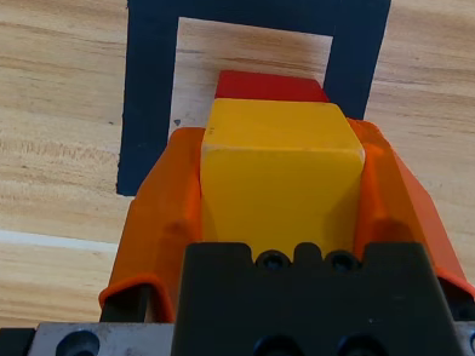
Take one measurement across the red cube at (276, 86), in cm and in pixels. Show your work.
Actual span ≈ 3.9 cm
Edges: (219, 84), (320, 88)
Apparent span = sqrt((320 - 219)^2 + (88 - 84)^2) = 101 px
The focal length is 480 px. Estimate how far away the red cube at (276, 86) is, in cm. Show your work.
Distance = focal length * actual span / apparent span = 480 * 3.9 / 101 = 18.5 cm
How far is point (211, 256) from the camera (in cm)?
8.1
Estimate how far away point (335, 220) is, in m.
0.12
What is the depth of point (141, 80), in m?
0.20
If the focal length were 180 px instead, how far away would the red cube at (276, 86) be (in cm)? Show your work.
Distance = focal length * actual span / apparent span = 180 * 3.9 / 101 = 7.0 cm
